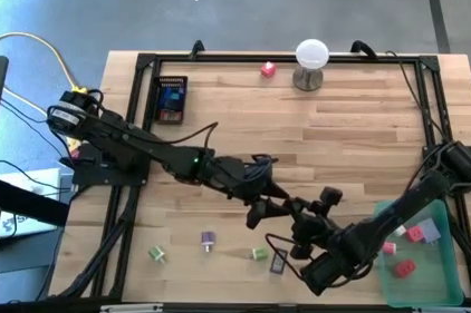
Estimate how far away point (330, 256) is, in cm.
70.4
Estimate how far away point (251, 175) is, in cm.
77.5
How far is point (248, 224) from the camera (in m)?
0.74
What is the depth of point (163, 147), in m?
0.73
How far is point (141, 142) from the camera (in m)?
0.70
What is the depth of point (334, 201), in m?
0.80
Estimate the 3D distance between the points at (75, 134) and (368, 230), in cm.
57.5
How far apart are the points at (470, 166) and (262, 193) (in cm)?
45.5
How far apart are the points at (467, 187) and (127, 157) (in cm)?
78.3
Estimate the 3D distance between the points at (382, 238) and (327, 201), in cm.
15.9
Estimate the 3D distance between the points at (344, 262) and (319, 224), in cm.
9.3
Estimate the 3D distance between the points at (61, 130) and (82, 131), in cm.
3.9
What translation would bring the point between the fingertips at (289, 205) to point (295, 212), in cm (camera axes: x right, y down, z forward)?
1.4, 2.2, 2.1
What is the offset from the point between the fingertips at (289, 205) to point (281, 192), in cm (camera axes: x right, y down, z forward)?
-1.8, -2.8, 1.5
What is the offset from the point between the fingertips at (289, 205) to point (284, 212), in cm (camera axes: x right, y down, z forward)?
-1.4, 0.7, -3.4
